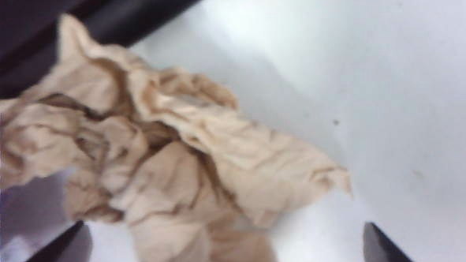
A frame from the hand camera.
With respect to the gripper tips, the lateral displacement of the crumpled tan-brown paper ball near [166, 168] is 18 millimeters left.
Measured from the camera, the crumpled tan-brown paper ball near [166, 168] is 104 millimeters away.
